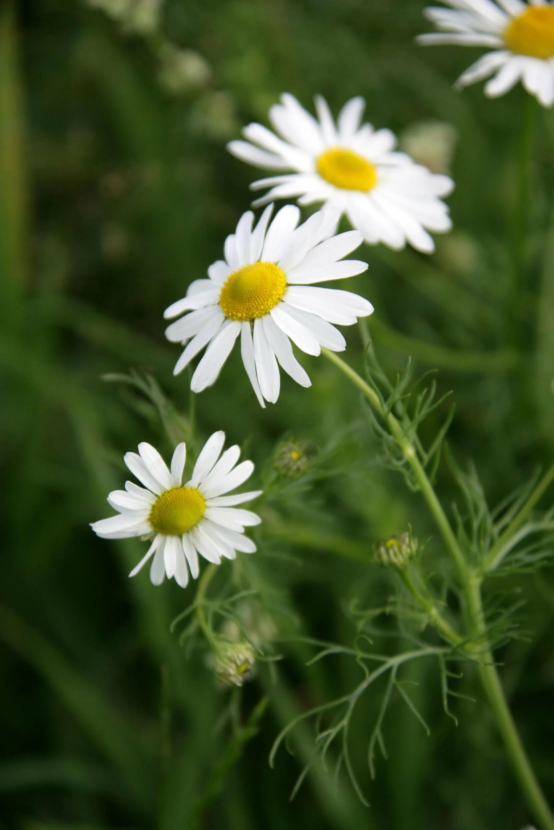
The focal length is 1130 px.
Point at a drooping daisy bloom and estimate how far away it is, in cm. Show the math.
Location: (347, 173)
Opposite edges: (249, 124), (450, 224)
Span in pixels = √((450 − 249)² + (224 − 124)²) = 225 px
Real span ≈ 5.1 cm
Distance = focal length × real span ÷ span in pixels = 1130 × 5.1 ÷ 225 = 25.6 cm
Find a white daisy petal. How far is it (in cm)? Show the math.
Location: (329, 303)
Opposite edges: (285, 294), (372, 312)
Span in pixels = √((372 − 285)² + (312 − 294)²) = 89 px
Real span ≈ 1.6 cm
Distance = focal length × real span ÷ span in pixels = 1130 × 1.6 ÷ 89 = 20.3 cm
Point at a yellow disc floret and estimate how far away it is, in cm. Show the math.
Location: (252, 290)
Opposite edges: (223, 310), (282, 272)
Span in pixels = √((282 − 223)² + (310 − 272)²) = 70 px
Real span ≈ 1.3 cm
Distance = focal length × real span ÷ span in pixels = 1130 × 1.3 ÷ 70 = 21.0 cm
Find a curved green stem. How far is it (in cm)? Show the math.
Location: (411, 460)
Opposite edges: (323, 348), (468, 578)
Span in pixels = √((468 − 323)² + (578 − 348)²) = 272 px
Real span ≈ 4.9 cm
Distance = focal length × real span ÷ span in pixels = 1130 × 4.9 ÷ 272 = 20.4 cm
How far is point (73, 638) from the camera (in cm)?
34.5
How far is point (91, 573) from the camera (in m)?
0.358
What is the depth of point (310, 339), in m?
0.195
